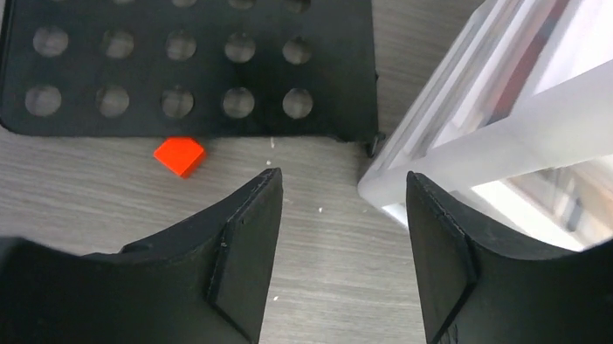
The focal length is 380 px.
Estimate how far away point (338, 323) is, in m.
0.283
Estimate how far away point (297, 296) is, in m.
0.281
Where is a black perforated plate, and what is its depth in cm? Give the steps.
Location: (165, 17)
Edges: (3, 33), (372, 33)
Size in pixels = 372 - 3 = 369 px
Real size ~ 26.6 cm
Distance = focal length * real size / size in pixels = 380 * 26.6 / 369 = 27.4 cm
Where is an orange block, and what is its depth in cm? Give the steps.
Location: (181, 152)
Edges: (166, 141), (197, 167)
Size in pixels = sqrt((197 - 166)**2 + (167 - 141)**2) = 40 px
Real size ~ 2.7 cm
Distance = focal length * real size / size in pixels = 380 * 2.7 / 40 = 25.6 cm
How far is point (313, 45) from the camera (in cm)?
29.6
